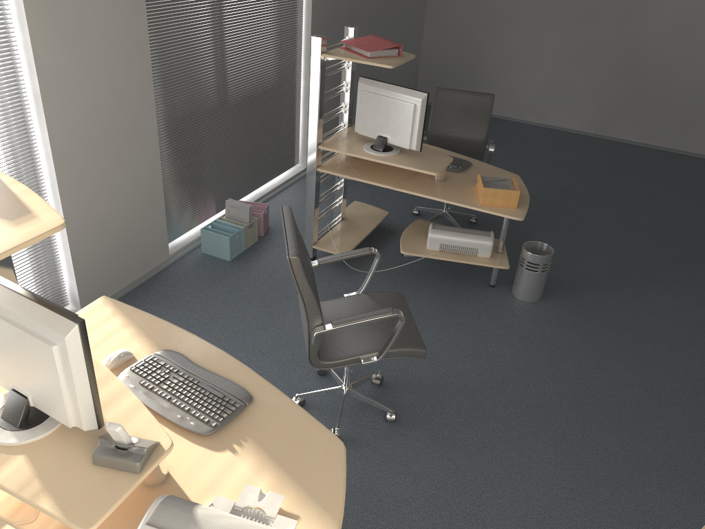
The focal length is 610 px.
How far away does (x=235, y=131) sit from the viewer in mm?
4758

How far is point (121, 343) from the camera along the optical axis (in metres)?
2.38

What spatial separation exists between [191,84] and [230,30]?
55cm

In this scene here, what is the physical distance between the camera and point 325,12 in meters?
5.41

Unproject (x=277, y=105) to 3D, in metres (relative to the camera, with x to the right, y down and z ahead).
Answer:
(-0.64, -1.36, 5.21)

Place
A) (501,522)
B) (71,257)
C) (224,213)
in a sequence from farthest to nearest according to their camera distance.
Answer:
1. (224,213)
2. (71,257)
3. (501,522)

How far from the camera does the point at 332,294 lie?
411cm

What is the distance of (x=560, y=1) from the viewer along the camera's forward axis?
7110 mm

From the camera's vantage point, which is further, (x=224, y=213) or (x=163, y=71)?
(x=224, y=213)

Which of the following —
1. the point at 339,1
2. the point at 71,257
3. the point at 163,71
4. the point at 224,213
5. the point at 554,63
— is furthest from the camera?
the point at 554,63

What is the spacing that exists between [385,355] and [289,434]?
2.74ft

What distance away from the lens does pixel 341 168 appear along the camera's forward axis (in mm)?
4121

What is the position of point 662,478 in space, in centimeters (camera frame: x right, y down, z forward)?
(149, 103, 294)

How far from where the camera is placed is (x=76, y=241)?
3481 millimetres

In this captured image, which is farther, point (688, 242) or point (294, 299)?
point (688, 242)

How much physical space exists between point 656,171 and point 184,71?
516 centimetres

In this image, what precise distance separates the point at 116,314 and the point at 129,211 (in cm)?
144

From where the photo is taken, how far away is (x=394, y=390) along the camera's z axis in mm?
3338

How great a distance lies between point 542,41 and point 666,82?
1.49m

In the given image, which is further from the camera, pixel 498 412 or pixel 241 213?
pixel 241 213

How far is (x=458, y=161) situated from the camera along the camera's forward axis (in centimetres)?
434

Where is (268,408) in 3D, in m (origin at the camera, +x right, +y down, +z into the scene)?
(-0.29, 0.50, 2.14)

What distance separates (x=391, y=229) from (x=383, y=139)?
116 centimetres
